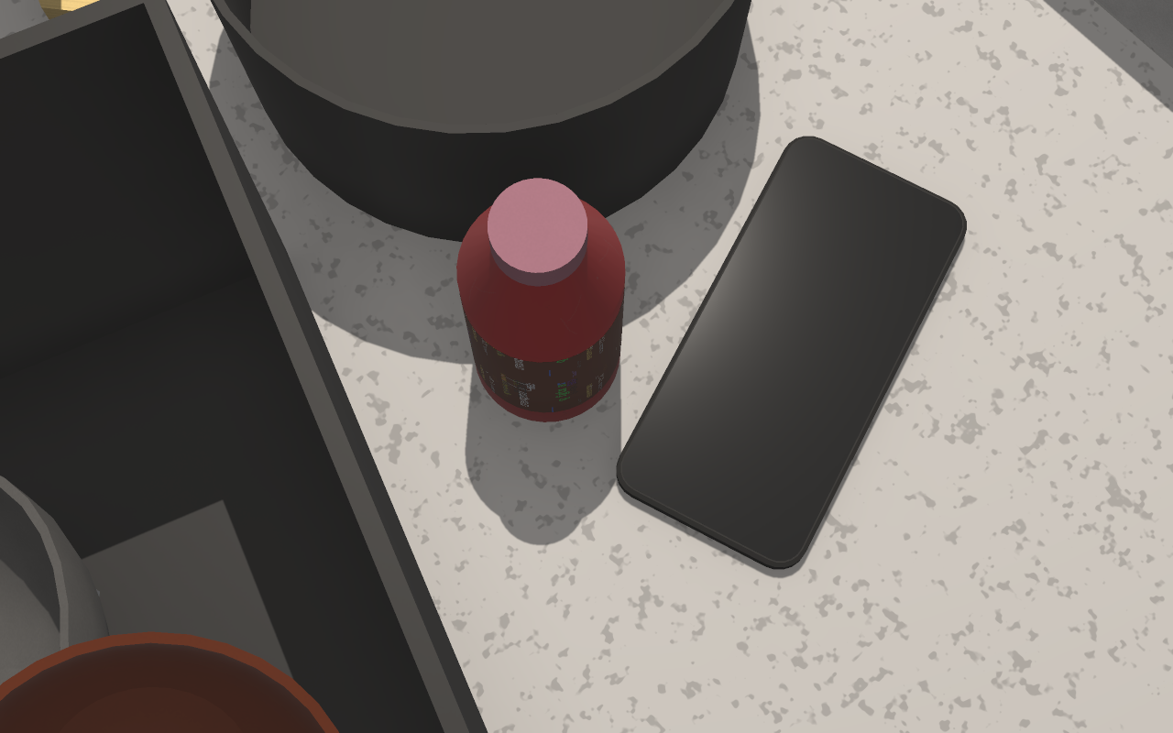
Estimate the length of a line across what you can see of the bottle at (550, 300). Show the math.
Real size ≈ 5.2 cm
Opposite edges: (461, 300), (623, 300)
Size in pixels = 623 - 461 = 162 px
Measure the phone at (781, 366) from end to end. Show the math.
Real size ≈ 15.5 cm
Opposite edges: (698, 532), (882, 167)
Size in pixels = √((882 - 698)² + (532 - 167)²) = 409 px
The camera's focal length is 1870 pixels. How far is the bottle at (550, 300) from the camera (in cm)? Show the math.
Depth = focal length · real size / size in pixels = 1870 · 5.2 / 162 = 60.0 cm
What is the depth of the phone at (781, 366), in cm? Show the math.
Depth = focal length · real size / size in pixels = 1870 · 15.5 / 409 = 70.9 cm
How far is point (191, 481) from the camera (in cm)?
67.7
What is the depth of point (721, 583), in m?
0.670
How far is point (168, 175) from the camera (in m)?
0.589
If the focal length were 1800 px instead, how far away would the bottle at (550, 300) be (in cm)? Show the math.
Depth = focal length · real size / size in pixels = 1800 · 5.2 / 162 = 57.8 cm
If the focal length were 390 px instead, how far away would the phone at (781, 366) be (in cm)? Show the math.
Depth = focal length · real size / size in pixels = 390 · 15.5 / 409 = 14.8 cm
